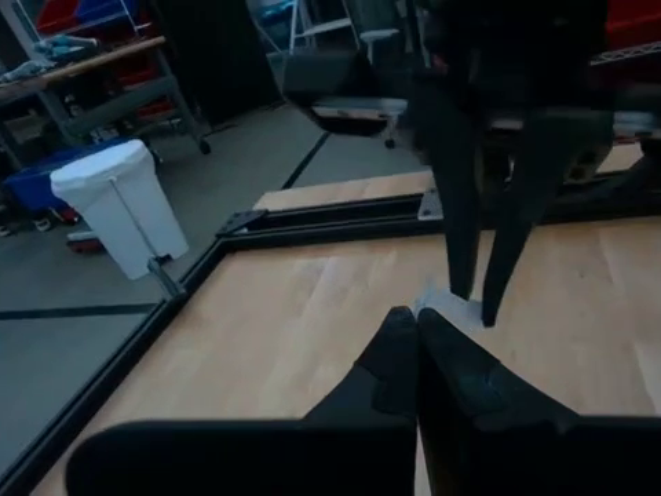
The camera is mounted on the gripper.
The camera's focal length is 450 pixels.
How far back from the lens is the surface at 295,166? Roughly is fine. Around 3.1 meters.
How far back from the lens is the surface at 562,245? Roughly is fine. Around 0.4 meters.
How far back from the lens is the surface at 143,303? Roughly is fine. Around 2.2 meters.
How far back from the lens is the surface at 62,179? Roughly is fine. Around 2.1 meters.
